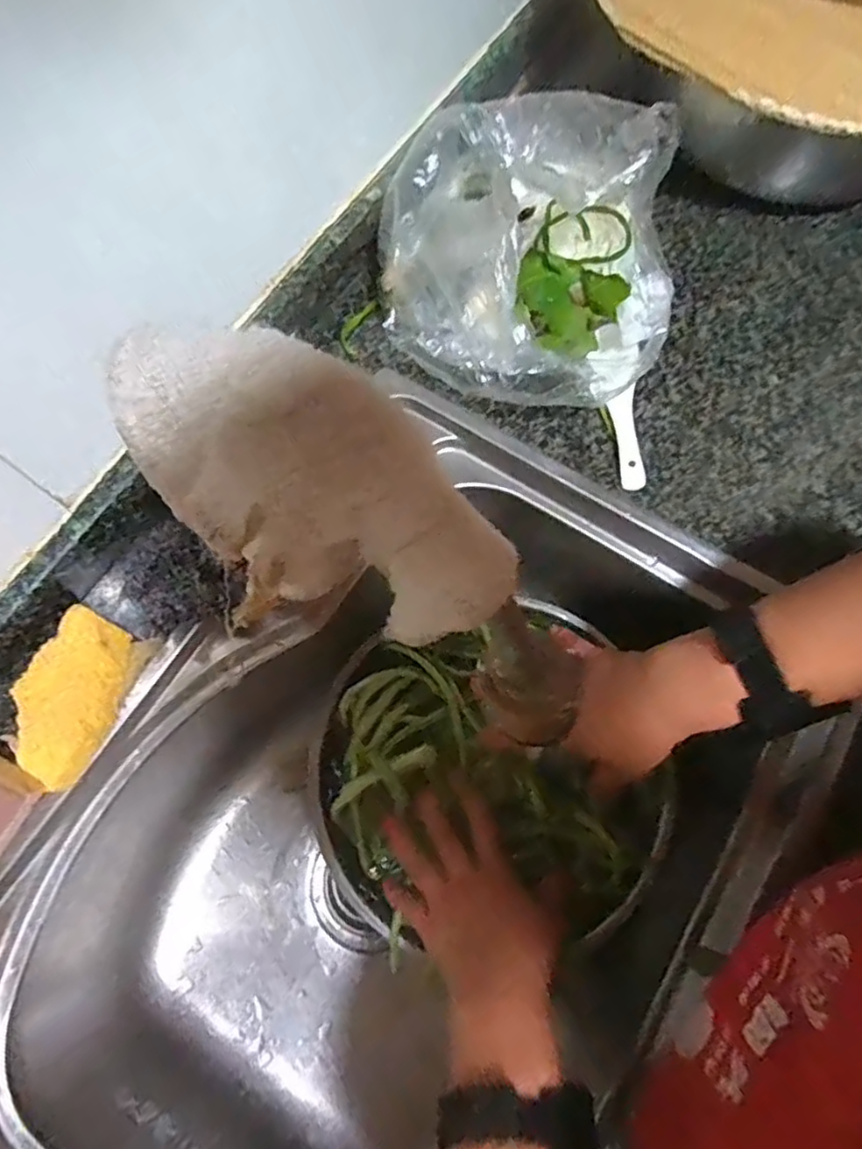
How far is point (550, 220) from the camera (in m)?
0.410
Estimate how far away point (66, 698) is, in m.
0.417
